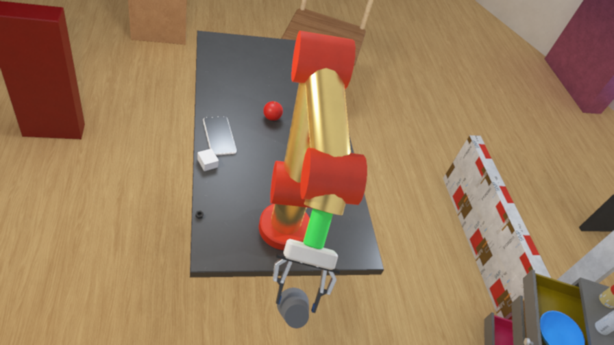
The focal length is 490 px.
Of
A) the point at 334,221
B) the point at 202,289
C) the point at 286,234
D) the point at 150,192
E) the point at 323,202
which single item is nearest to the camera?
the point at 323,202

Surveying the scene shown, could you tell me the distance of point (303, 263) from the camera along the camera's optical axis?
99.9 cm

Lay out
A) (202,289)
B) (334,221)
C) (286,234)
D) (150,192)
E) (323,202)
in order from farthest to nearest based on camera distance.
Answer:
(150,192), (202,289), (334,221), (286,234), (323,202)

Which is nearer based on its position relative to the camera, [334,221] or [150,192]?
[334,221]

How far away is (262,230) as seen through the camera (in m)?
1.293

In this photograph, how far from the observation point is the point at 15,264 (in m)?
2.064

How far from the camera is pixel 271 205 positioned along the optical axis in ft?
4.413

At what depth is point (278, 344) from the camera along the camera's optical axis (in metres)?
2.062

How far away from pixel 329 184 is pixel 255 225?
437 millimetres

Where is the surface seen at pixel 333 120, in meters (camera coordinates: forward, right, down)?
(0.984, 0.053, -0.103)

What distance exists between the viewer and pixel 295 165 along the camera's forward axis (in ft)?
3.718

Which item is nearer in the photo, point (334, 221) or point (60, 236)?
point (334, 221)

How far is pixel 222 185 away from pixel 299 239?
28.4 cm

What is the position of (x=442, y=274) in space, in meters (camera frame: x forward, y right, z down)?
(2.467, 0.678, 0.510)

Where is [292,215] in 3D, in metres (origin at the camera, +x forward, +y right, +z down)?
(1.233, -0.035, 0.109)

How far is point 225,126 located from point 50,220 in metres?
1.192

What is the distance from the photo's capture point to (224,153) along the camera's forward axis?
4.841ft

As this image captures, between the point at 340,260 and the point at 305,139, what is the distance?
0.388 meters

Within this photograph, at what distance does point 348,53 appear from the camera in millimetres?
1001

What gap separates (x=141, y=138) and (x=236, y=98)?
3.937 ft

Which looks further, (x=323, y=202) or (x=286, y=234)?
(x=286, y=234)

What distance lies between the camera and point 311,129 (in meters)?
1.004

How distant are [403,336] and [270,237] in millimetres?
1204
